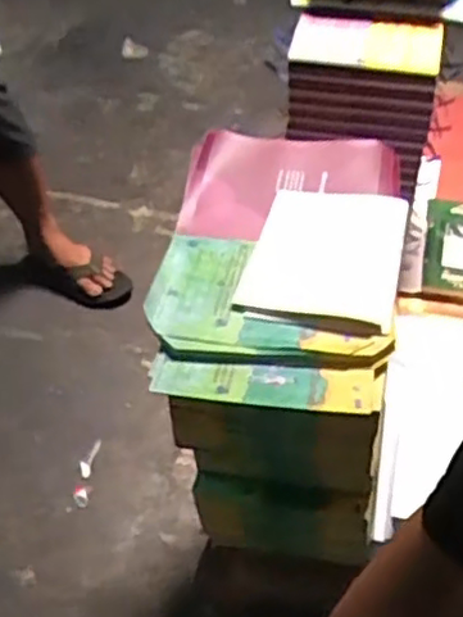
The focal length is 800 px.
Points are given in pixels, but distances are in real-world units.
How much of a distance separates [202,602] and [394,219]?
64.9 cm

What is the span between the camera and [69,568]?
1349 millimetres

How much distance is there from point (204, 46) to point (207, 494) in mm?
1828

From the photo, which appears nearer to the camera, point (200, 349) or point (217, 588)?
point (200, 349)

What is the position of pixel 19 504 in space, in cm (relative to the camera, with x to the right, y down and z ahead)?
(-38.8, 36.1, 144.9)

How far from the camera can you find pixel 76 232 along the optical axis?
189.6 cm

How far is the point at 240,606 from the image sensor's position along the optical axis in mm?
1207

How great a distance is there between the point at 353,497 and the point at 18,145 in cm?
111.4

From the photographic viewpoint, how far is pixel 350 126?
130.8 cm

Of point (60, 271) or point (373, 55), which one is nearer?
point (373, 55)

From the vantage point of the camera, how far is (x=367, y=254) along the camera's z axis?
38.38 inches

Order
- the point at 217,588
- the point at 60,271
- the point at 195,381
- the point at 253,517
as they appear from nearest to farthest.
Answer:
the point at 195,381 → the point at 253,517 → the point at 217,588 → the point at 60,271

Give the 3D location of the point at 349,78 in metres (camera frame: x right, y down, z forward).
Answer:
(0.189, -0.366, 1.298)

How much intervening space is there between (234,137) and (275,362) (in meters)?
0.37

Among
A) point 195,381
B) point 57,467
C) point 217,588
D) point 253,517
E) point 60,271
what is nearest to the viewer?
point 195,381

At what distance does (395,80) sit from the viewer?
128.4cm

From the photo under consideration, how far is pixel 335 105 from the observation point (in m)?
1.30

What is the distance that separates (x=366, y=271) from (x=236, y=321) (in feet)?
0.57

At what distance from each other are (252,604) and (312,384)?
527 mm

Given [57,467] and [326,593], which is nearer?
[326,593]

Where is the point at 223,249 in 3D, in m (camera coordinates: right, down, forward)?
(-0.010, -0.073, 1.001)

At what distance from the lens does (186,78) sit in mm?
2513

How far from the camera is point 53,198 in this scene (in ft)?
6.25
